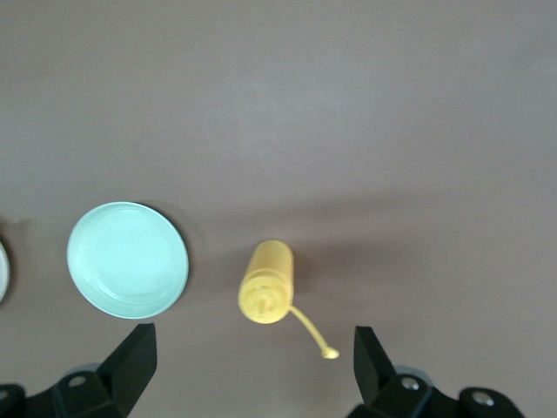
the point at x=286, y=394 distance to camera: 0.604 metres.
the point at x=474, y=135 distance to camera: 0.512 metres.
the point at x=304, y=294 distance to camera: 0.569 metres.
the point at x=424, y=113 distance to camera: 0.510 metres.
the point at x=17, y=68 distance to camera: 0.525 metres.
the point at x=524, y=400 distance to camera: 0.585 metres.
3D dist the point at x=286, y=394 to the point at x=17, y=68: 0.703 metres.
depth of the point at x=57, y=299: 0.591 metres.
